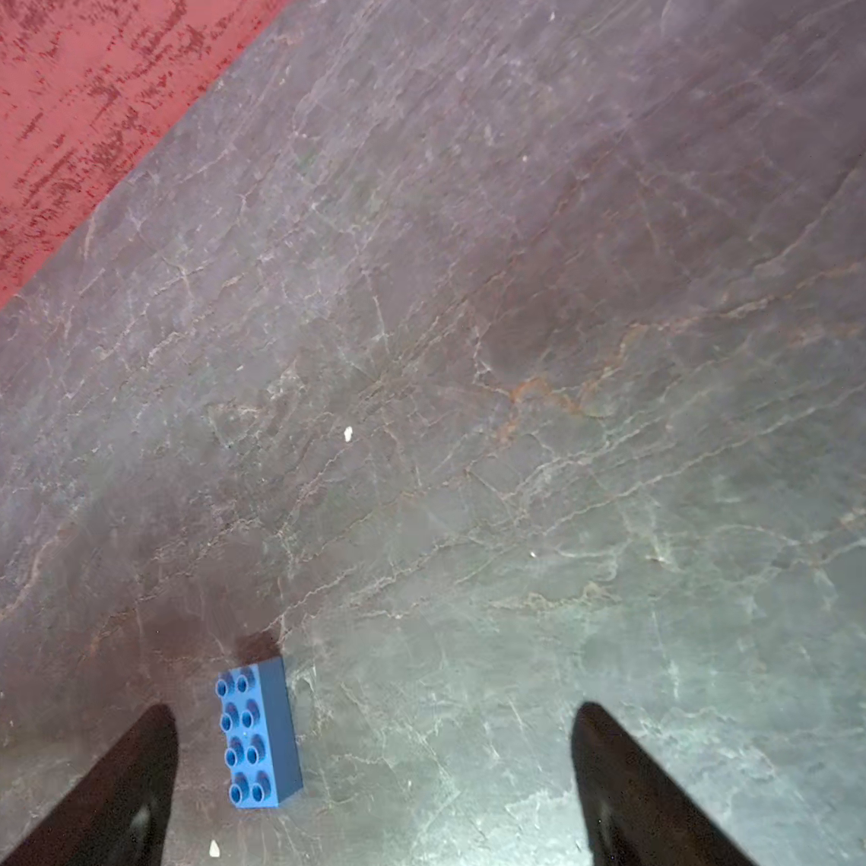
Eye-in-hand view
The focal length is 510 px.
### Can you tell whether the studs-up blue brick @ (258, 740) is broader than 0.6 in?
yes

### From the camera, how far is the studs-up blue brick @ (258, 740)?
approx. 264 mm

